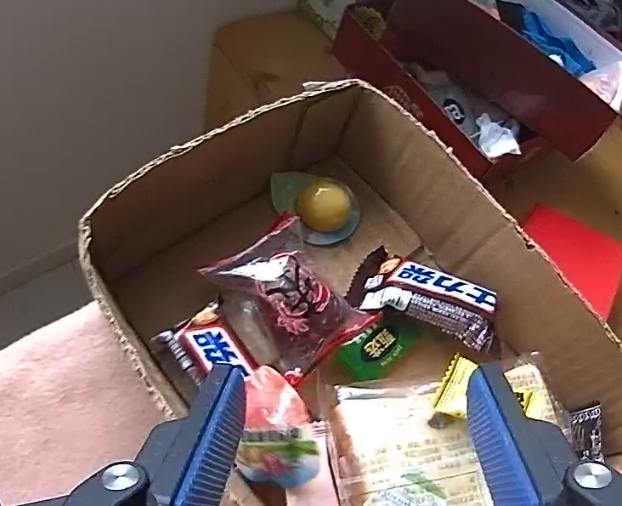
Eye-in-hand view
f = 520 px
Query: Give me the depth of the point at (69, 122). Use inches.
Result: 26.9 inches
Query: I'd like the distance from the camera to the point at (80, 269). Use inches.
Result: 37.9 inches
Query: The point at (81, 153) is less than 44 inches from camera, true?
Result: yep
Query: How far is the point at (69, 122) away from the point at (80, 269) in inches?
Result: 14.5 inches
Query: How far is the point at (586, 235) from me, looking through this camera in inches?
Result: 24.1 inches
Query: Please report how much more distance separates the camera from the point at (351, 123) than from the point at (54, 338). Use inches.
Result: 2.1 inches
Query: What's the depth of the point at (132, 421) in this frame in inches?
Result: 8.7 inches
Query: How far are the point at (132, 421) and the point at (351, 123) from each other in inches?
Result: 7.5 inches
